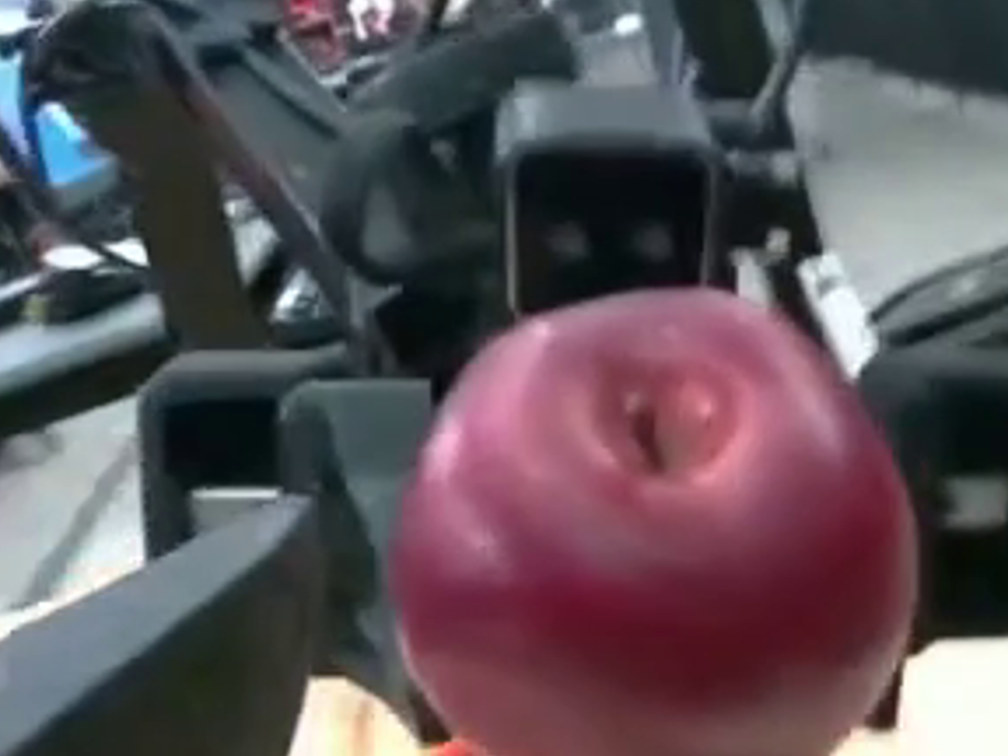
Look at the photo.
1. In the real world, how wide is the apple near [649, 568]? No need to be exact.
7 cm.
